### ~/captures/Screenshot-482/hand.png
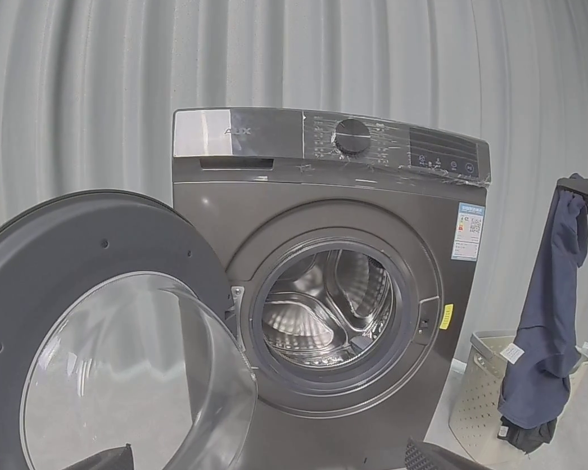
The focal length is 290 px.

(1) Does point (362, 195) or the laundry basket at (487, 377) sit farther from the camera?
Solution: laundry basket at (487, 377)
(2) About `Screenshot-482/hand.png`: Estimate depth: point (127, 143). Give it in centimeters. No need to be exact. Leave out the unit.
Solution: 92
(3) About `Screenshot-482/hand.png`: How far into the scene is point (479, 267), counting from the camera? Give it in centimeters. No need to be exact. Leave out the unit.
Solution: 120
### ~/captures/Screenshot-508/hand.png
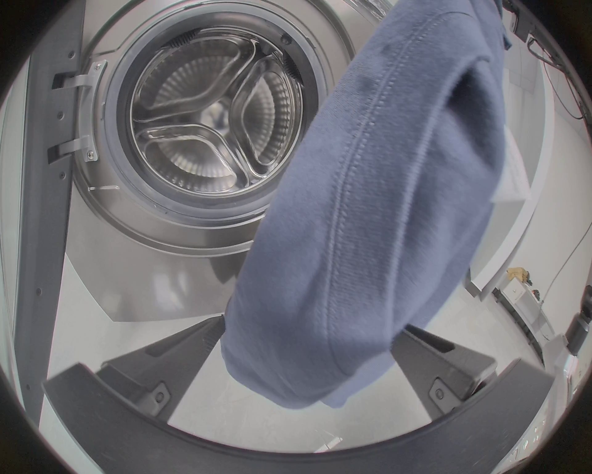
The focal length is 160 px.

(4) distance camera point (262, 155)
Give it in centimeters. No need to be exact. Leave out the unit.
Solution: 50
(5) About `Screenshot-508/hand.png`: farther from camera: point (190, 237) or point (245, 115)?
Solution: point (245, 115)
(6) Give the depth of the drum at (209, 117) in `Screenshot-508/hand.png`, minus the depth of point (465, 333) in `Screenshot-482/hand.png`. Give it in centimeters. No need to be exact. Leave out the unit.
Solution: -87
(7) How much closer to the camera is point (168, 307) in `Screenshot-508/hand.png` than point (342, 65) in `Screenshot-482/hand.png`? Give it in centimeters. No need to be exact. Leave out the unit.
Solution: 74
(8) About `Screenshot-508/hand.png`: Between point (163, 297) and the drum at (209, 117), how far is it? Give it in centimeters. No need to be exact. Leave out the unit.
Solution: 48
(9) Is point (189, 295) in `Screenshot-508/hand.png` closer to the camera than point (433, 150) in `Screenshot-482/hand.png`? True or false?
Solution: true
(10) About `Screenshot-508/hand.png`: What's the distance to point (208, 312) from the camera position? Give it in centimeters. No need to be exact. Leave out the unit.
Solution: 37
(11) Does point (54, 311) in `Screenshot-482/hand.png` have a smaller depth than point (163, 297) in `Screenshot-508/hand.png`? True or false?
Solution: true
